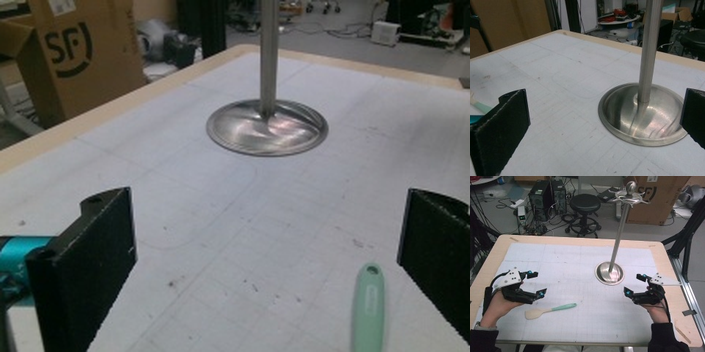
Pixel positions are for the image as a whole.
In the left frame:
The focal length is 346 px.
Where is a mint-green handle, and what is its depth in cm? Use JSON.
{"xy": [367, 327], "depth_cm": 21.6}
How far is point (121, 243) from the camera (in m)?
0.092
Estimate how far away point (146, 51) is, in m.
2.422
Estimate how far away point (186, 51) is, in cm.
236.9
